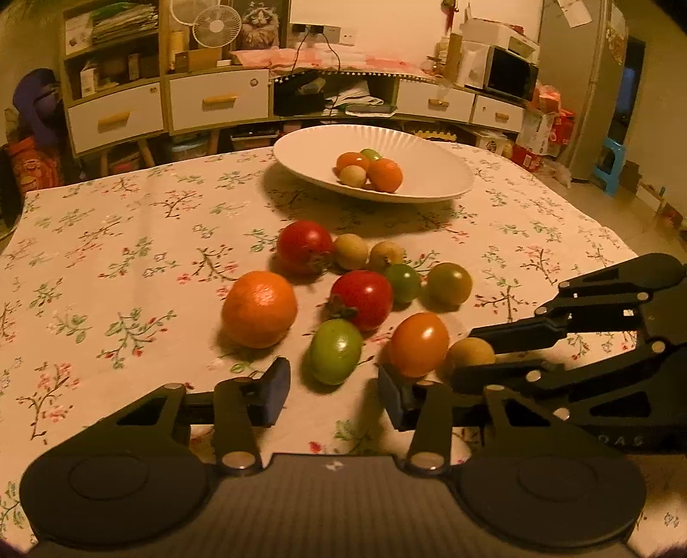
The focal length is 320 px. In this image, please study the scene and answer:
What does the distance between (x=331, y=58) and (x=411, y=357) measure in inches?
50.23

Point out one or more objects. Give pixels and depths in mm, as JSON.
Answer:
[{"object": "green tomato", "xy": [336, 351], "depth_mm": 155}, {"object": "orange tomato", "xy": [419, 344], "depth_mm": 160}, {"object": "white plate", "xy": [434, 185], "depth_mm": 317}]

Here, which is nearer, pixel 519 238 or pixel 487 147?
pixel 519 238

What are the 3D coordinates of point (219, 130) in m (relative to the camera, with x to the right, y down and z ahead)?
(-0.434, -0.620, 1.041)

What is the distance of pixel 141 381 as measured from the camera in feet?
0.491

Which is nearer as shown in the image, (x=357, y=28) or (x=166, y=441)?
(x=166, y=441)

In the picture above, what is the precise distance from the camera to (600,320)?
126 mm

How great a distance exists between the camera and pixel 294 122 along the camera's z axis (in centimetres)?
113.5

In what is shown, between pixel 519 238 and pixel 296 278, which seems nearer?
pixel 296 278

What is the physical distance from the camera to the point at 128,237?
238mm

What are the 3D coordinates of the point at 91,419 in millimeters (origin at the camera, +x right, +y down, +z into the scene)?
(-131, 68, 126)

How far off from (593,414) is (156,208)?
0.354m

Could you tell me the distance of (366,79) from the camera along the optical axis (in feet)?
3.810

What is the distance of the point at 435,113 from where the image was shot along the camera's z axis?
4.201 ft

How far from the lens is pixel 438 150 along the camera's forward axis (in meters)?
0.352

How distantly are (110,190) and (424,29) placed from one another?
170.1 centimetres

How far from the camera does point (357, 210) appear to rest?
11.44 inches

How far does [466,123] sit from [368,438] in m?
1.701
